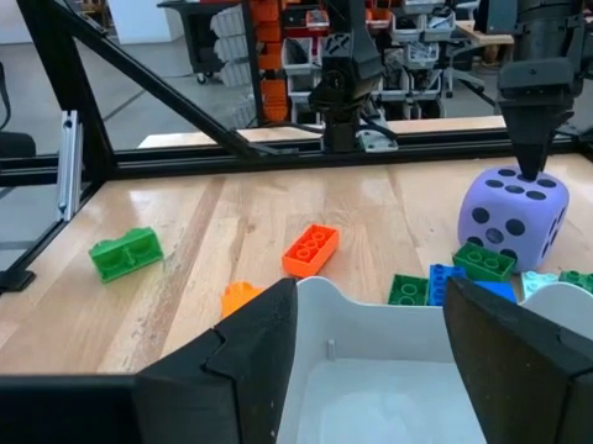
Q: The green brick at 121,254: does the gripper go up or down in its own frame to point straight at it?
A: down
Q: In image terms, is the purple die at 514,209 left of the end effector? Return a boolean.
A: false
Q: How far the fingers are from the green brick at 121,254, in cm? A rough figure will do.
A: 37 centimeters
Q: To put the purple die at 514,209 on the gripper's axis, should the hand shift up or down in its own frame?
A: down
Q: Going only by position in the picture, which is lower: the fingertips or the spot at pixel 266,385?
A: the spot at pixel 266,385
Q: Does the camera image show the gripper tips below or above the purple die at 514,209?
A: below
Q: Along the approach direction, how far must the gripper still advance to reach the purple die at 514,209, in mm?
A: 240 millimeters
